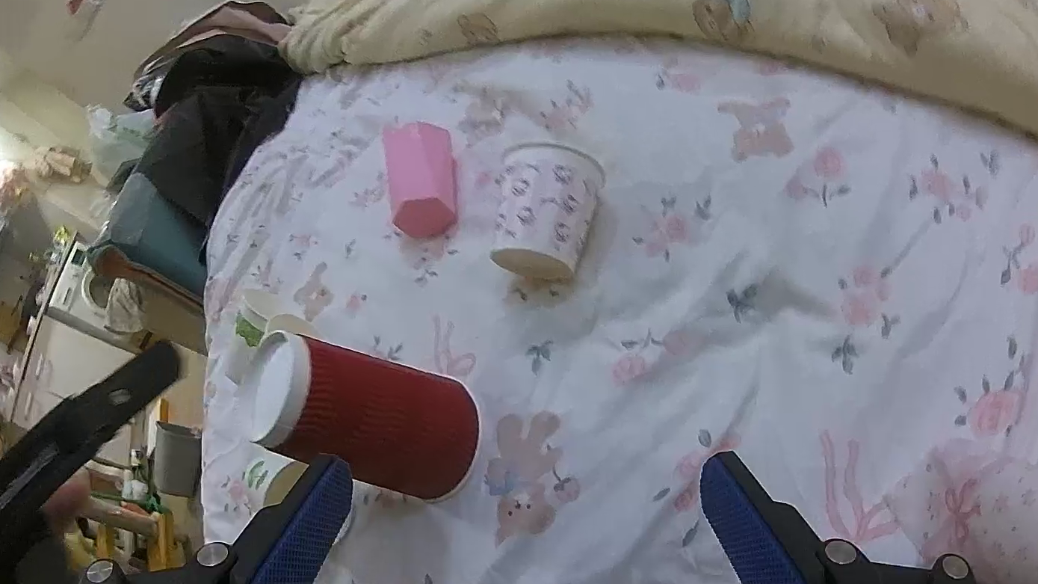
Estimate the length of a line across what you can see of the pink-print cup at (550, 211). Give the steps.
Real span ≈ 5.7 cm
Endpoints: (501, 204), (592, 217)
Span in the image = √((592 - 501)² + (217 - 204)²) = 92 px
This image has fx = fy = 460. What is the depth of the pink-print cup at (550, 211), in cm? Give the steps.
Distance = focal length · real span / span in the image = 460 · 5.7 / 92 = 28.5 cm
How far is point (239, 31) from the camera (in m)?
0.901
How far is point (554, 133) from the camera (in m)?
0.355
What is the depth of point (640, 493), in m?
0.214
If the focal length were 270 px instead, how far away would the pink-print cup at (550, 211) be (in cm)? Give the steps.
Distance = focal length · real span / span in the image = 270 · 5.7 / 92 = 16.7 cm
